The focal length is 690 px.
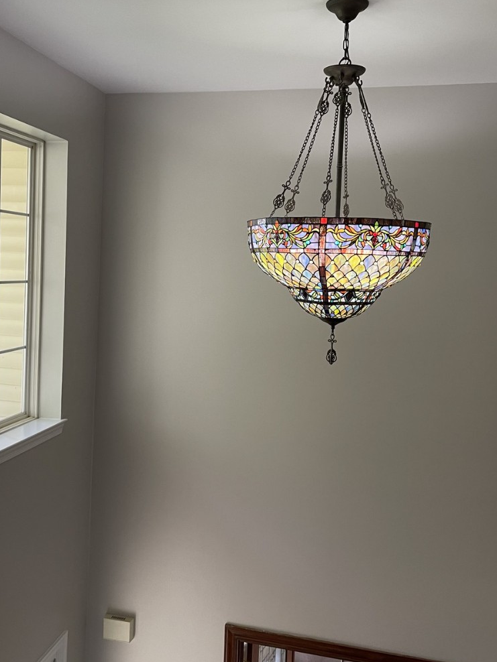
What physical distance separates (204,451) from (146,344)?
0.59 m

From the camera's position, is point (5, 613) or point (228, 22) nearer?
point (228, 22)

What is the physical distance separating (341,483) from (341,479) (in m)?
0.02

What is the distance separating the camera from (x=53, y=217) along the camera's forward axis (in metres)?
3.00

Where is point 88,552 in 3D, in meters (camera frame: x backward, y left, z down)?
(-3.55, 0.82, 1.13)

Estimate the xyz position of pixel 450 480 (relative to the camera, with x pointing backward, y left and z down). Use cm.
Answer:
(-316, -90, 67)

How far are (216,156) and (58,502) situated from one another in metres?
1.77

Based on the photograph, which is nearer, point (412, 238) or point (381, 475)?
point (412, 238)

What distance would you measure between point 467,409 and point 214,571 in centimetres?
144

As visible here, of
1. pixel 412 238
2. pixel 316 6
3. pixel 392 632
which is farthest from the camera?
pixel 392 632

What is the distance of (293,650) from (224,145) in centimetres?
245

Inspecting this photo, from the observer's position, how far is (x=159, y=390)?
339cm

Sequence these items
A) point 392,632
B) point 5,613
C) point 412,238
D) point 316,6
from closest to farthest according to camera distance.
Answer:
1. point 412,238
2. point 316,6
3. point 5,613
4. point 392,632

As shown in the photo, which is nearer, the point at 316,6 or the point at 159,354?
the point at 316,6

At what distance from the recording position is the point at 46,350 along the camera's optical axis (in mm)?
3079

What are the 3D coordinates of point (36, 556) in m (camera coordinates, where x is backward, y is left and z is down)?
(-3.00, 0.92, 0.97)

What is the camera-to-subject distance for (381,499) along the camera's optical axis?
3.23 metres

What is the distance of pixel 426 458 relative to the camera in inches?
125

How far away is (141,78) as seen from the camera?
301 centimetres

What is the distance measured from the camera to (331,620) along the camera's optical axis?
10.9ft

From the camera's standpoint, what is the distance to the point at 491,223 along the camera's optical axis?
9.94ft

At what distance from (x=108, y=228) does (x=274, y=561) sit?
71.2 inches

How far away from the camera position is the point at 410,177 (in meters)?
3.08
